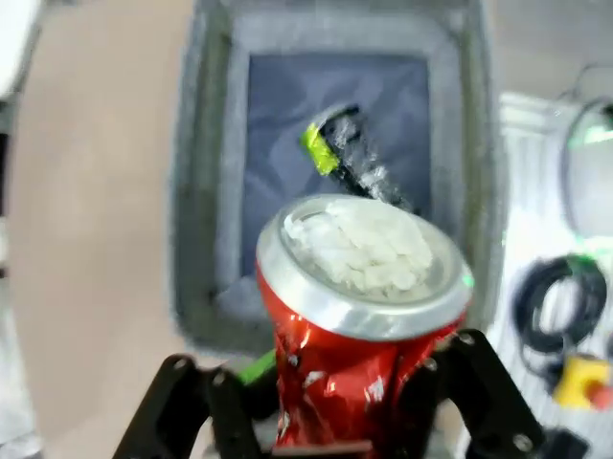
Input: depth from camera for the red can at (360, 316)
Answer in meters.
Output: 0.087m
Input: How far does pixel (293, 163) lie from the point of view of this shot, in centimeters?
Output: 29.6cm
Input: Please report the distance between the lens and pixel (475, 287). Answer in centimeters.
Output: 22.6cm
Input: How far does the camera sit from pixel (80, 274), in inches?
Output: 13.0in
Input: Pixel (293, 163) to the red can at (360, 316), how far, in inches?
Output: 8.9in
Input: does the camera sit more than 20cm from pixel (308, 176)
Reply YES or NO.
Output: YES
